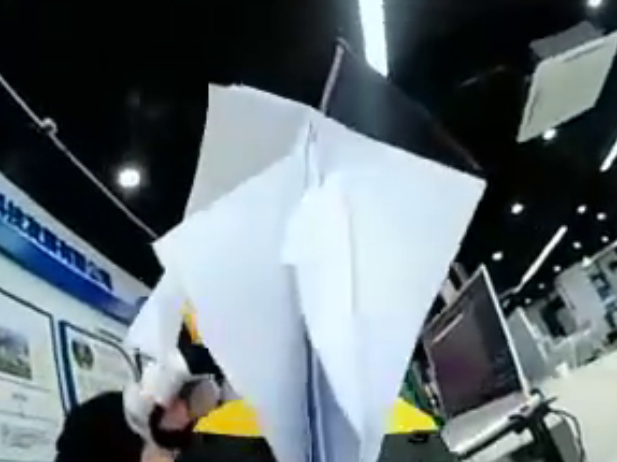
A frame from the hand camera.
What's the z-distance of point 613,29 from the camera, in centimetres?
292.5 centimetres

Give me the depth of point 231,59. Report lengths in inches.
92.3 inches

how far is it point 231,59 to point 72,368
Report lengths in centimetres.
184.5 centimetres

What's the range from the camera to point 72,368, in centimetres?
195.1 centimetres

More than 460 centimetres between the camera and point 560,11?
No

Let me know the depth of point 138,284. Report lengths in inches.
132.9 inches

